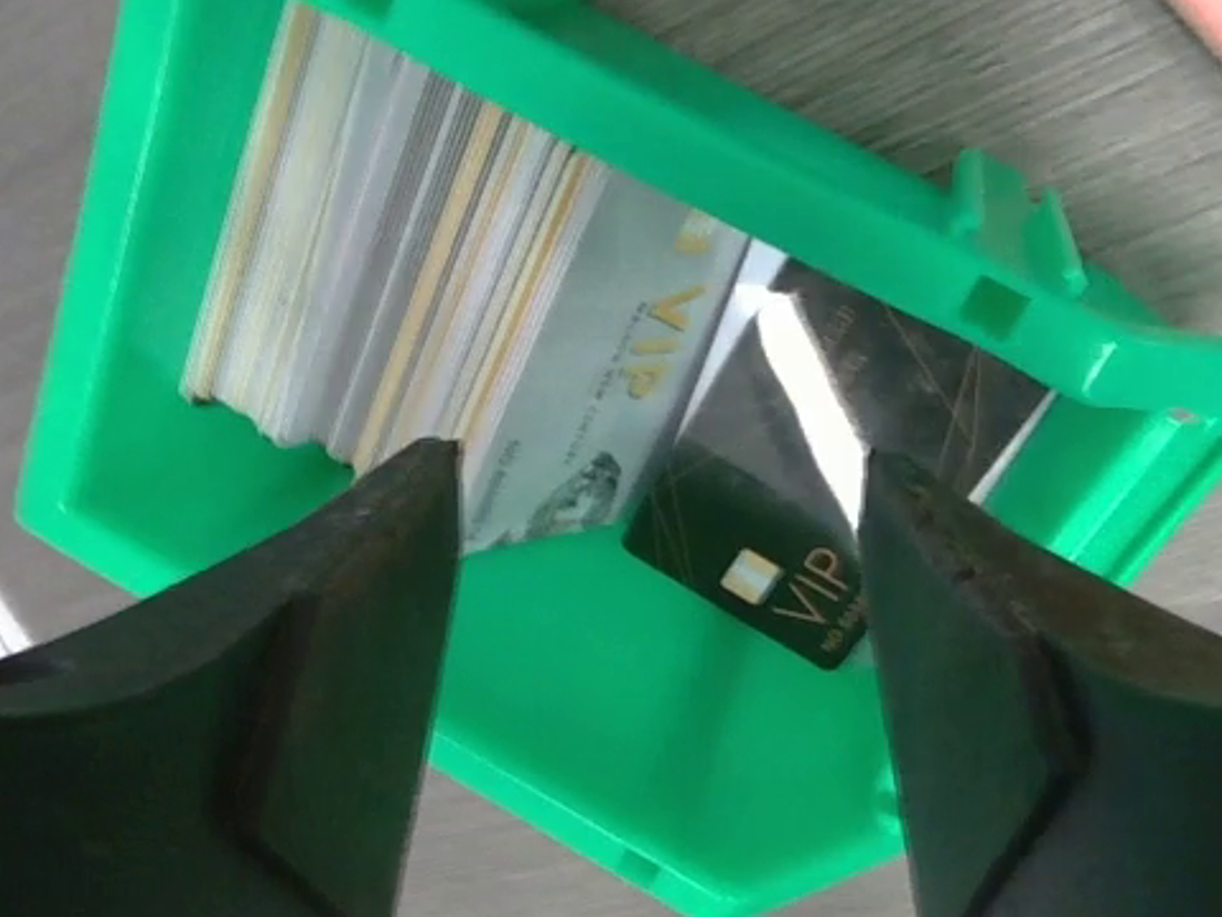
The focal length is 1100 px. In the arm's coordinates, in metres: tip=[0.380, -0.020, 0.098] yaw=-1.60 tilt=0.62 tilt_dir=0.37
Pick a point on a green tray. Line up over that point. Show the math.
Green tray: at (655, 734)
Where the gripper would land: (757, 319)
Error right in the picture ≈ -0.009 m
Error up in the picture ≈ -0.066 m
Picture right, in the arm's axes = (cos(yaw), sin(yaw)) = (cos(-1.60), sin(-1.60)) = (-0.029, -1.000)
Picture up, in the arm's axes = (-sin(yaw), cos(yaw)) = (1.000, -0.029)
Move = error right * picture right + error up * picture up = -0.009 * (-0.029, -1.000) + (-0.066) * (1.000, -0.029) = (-0.066, 0.011) m
New position = tip + move = (0.380, -0.020) + (-0.066, 0.011) = (0.314, -0.009) m
Length of the move = sqrt((-0.066)^2 + 0.011^2) = 0.067 m
Lined up before moving (within 0.02 m)? 0.067 >= 0.02, so no
